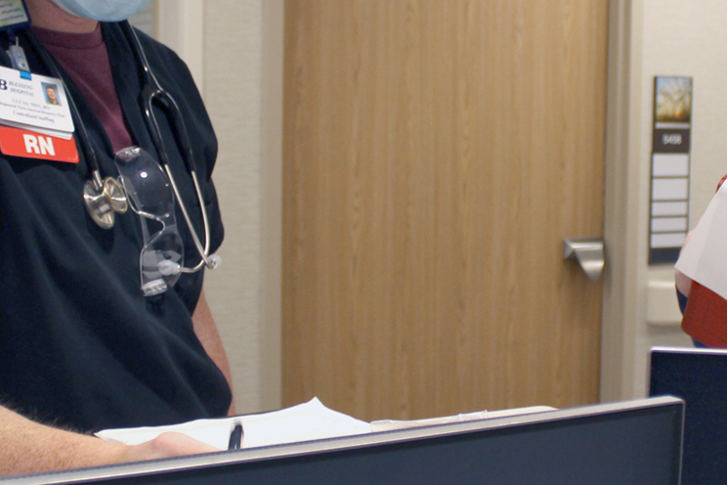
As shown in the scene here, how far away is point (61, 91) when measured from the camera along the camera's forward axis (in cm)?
130

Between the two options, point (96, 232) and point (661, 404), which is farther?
point (96, 232)

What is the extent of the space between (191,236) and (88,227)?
17 centimetres

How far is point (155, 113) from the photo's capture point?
4.86 feet

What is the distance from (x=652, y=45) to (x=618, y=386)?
4.17ft

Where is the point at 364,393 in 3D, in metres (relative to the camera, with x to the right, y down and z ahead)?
(0.01, 0.51, 3.95)

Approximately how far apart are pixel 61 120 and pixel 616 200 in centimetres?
317

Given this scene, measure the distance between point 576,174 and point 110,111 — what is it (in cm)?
300

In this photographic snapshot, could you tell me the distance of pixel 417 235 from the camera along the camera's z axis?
3960mm

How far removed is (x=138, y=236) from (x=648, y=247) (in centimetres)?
315

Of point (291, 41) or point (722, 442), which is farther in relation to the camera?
point (291, 41)

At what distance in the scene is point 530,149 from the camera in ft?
13.5

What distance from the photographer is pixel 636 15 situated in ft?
13.5

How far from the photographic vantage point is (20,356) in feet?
4.07

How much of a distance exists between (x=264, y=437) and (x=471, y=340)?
303 cm

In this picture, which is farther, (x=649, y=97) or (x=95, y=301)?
(x=649, y=97)

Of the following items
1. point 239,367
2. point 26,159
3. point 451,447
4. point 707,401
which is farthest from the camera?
point 239,367

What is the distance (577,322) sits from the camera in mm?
4275

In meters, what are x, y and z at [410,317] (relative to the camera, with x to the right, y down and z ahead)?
(0.17, 0.26, 3.98)

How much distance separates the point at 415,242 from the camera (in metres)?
3.96

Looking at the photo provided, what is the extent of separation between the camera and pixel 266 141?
11.7ft

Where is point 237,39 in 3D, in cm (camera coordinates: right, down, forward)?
(-38, -61, 350)

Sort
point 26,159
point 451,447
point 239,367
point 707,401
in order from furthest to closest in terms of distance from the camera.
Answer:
point 239,367, point 26,159, point 707,401, point 451,447
